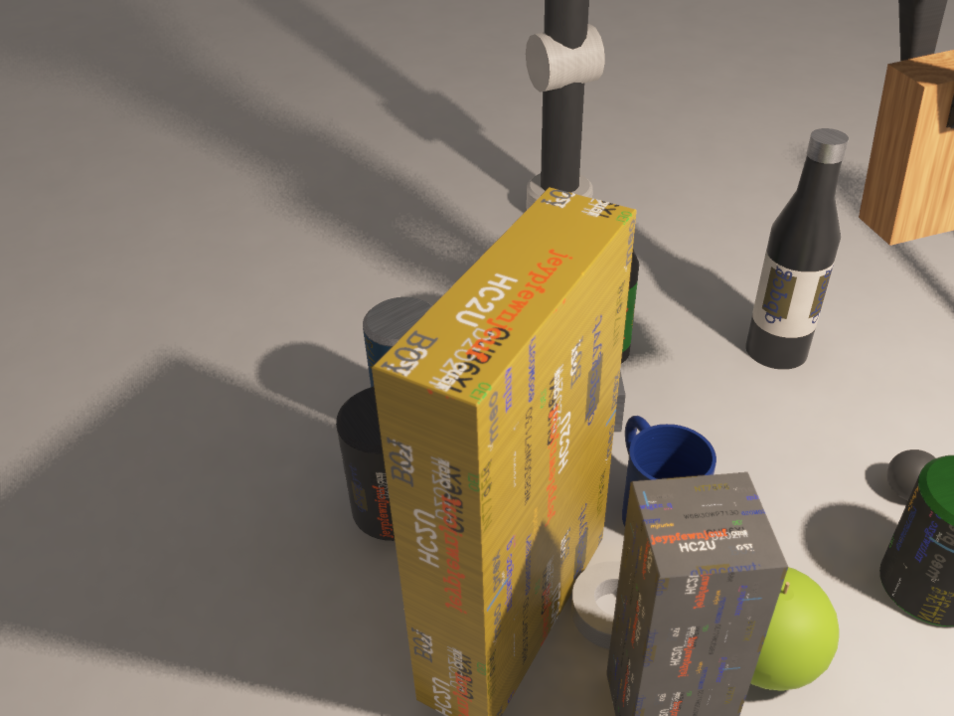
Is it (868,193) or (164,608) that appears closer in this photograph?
(868,193)

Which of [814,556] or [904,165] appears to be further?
[814,556]

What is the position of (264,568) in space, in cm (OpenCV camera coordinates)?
(-16.8, 16.6, 70.9)

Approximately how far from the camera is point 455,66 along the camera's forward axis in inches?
57.23

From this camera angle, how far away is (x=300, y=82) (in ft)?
4.66

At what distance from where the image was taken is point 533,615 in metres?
0.60

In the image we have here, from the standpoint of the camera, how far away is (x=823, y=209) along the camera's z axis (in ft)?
2.53

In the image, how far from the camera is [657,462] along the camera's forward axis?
0.74 m

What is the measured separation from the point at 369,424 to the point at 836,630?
35.3 centimetres

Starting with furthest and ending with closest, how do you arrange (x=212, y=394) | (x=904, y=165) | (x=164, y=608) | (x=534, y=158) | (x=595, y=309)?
(x=534, y=158) > (x=212, y=394) > (x=164, y=608) > (x=904, y=165) > (x=595, y=309)

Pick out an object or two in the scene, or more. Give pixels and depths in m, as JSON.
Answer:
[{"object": "bottle", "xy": [799, 260], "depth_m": 0.792}]

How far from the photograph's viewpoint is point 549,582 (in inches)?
24.10

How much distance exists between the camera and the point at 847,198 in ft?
3.65

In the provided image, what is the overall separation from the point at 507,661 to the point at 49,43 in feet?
4.81

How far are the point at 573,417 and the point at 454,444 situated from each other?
0.445 ft

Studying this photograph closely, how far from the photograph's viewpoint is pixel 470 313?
0.45m

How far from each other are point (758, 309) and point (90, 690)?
0.65 m

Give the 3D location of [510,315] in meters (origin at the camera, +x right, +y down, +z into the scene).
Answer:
(0.017, -0.021, 0.450)
